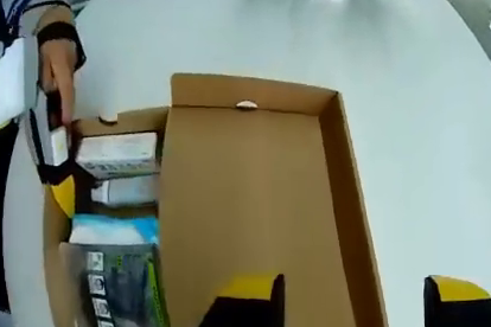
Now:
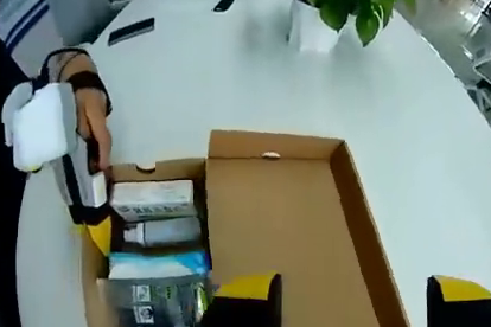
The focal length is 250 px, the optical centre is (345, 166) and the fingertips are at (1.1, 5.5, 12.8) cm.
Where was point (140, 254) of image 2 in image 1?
[103, 216]
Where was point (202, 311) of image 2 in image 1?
[153, 286]
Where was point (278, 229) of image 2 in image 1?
[243, 195]
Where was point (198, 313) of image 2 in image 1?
[149, 288]
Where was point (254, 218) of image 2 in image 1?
[215, 180]
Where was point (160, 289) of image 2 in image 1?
[112, 258]
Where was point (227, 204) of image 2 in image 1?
[185, 161]
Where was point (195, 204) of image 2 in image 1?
[157, 160]
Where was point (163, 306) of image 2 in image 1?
[113, 276]
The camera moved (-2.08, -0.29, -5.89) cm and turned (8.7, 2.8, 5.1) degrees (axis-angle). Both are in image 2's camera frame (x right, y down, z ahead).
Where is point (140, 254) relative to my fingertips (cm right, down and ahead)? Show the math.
Same point in image 1: (103, 216)
Lens distortion: too large to triangulate
Depth ~ 18.7 cm
Right of the camera ~ -22.0 cm
Down from the camera ~ 9.5 cm
From the fingertips = (right, down, depth) - fingertips = (-22.0, 9.5, 18.7) - (1.1, 5.5, 12.8) = (-23.1, 4.0, 5.9) cm
Between the fingers? no
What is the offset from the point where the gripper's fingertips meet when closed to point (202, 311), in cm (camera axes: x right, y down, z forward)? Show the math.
Same point in image 1: (153, 286)
Lens distortion: too large to triangulate
Depth ~ 17.1 cm
Right of the camera ~ -13.0 cm
Down from the camera ~ 13.2 cm
From the fingertips = (right, down, depth) - fingertips = (-13.0, 13.2, 17.1) - (1.1, 5.5, 12.8) = (-14.1, 7.7, 4.3) cm
Between the fingers? no
